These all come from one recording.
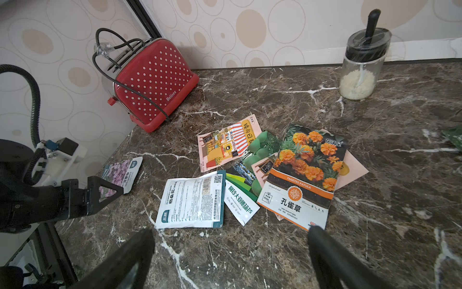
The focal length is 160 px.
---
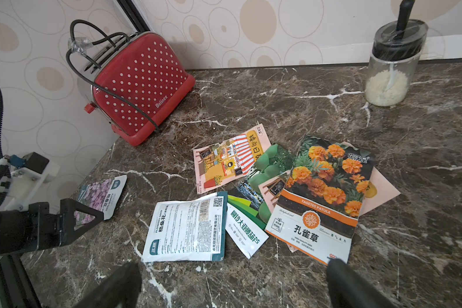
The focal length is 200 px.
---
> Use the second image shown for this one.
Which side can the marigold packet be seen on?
Right.
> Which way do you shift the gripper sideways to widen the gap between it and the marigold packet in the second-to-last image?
Left.
